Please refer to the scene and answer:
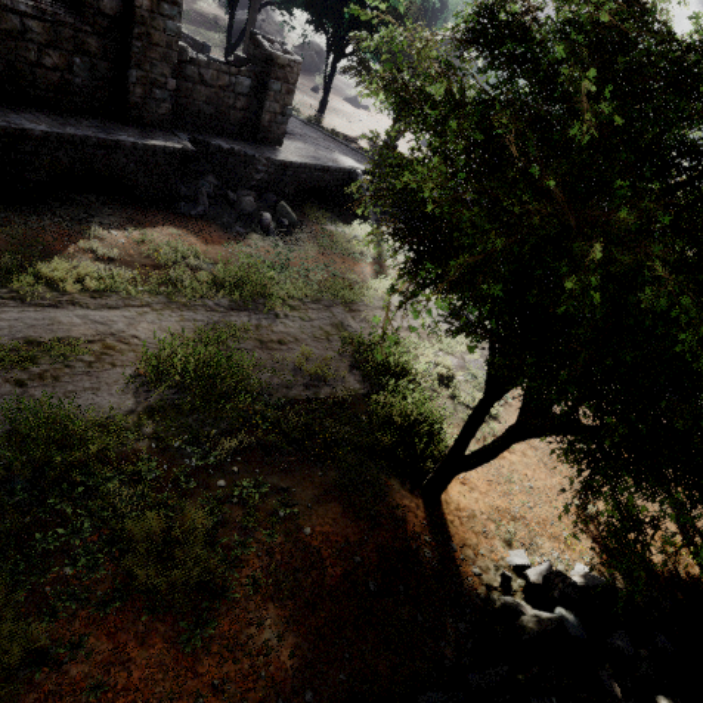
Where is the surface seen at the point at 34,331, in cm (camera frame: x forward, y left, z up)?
(745, 487, 28)

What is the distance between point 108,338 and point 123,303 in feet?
3.95

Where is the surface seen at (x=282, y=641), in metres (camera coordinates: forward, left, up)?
(4.96, 0.73, -3.13)

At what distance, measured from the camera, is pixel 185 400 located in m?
7.14

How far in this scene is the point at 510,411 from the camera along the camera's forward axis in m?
11.1

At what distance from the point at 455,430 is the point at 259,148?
40.3 ft

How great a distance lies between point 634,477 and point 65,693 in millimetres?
5387

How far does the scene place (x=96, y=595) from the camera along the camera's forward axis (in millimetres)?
4642

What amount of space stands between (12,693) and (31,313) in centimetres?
571

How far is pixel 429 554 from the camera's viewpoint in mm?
6621

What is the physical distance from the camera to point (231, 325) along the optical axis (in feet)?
31.9

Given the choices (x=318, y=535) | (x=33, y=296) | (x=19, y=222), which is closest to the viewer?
(x=318, y=535)

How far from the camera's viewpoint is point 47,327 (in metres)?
7.64

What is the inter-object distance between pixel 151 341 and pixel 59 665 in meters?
5.19

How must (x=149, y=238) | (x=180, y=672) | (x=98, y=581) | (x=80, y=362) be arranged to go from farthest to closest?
(x=149, y=238) > (x=80, y=362) > (x=98, y=581) > (x=180, y=672)

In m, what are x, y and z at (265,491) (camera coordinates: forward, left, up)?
(6.46, 1.18, -1.94)

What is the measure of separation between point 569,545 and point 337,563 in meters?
4.37

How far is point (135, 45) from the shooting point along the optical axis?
12.5m

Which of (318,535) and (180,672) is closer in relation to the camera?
(180,672)

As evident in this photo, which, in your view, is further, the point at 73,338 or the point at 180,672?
the point at 73,338

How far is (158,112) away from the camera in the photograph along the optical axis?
13913 mm

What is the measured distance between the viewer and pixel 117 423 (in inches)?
256

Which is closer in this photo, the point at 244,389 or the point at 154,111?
the point at 244,389
